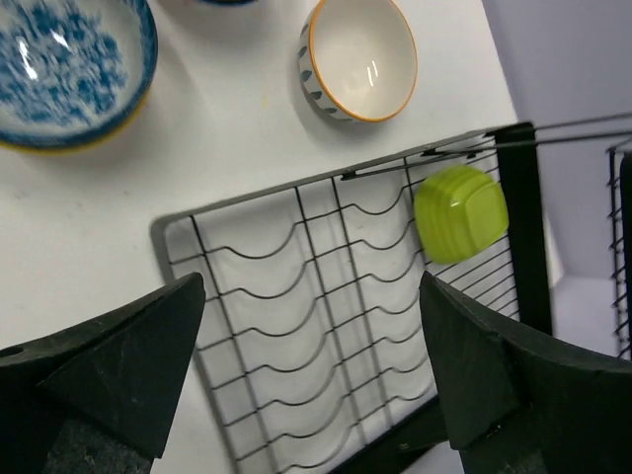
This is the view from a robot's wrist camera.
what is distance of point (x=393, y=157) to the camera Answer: 38.9 centimetres.
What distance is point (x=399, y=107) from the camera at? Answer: 35.1 centimetres.
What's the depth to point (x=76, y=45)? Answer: 24.0 centimetres.
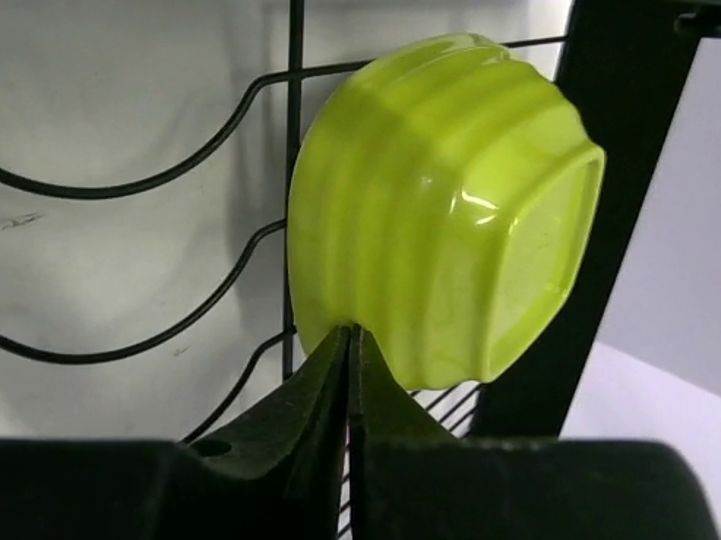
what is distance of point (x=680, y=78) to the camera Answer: 20.5 centimetres.
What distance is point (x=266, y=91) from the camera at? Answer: 15.5 centimetres.
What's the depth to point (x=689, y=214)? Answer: 35.5 centimetres.
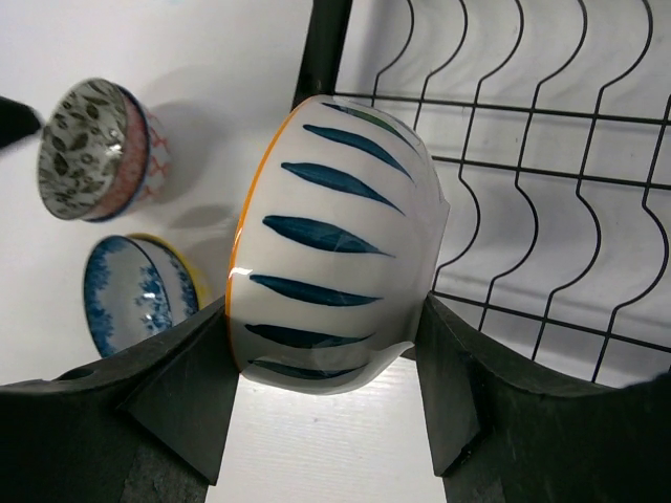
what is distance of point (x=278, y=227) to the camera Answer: 10.6 centimetres.
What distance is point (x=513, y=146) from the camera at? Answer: 27.4 centimetres.
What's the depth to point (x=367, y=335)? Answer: 11.6 centimetres.
